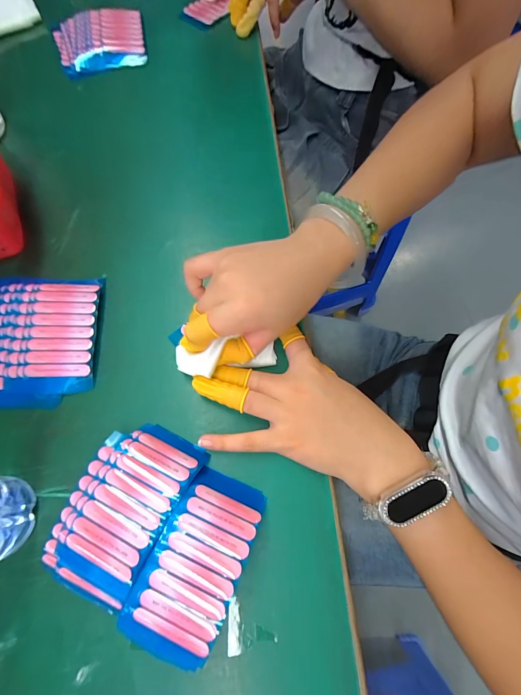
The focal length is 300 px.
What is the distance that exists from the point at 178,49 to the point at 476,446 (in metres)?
0.62

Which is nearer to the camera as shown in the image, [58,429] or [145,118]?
[58,429]

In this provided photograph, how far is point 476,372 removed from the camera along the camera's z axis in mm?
313

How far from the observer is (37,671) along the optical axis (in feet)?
0.61

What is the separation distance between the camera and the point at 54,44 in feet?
1.46

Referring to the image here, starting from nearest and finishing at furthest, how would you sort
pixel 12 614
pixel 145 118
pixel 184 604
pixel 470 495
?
pixel 184 604, pixel 12 614, pixel 470 495, pixel 145 118

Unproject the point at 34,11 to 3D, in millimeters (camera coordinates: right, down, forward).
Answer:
(-311, -456, 456)

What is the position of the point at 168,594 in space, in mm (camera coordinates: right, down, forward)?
(-57, 156, 171)

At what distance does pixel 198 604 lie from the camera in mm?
169

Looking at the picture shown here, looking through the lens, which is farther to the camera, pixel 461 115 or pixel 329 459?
pixel 461 115

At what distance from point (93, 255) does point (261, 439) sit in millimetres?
252

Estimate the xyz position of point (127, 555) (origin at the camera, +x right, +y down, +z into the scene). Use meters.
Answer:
(-0.086, 0.137, 0.180)

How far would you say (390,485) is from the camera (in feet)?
0.64

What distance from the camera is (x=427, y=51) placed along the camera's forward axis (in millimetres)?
467

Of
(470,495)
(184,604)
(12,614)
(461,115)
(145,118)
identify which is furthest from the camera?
(145,118)

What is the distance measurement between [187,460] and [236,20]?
22.73 inches

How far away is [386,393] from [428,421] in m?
0.09

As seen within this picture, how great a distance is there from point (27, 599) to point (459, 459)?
40.0 cm

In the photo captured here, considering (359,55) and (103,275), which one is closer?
(103,275)

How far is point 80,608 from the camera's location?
199 mm

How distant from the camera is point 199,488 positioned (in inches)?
8.22

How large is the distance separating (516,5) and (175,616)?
63.6 cm

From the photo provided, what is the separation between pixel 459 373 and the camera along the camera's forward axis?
334 mm
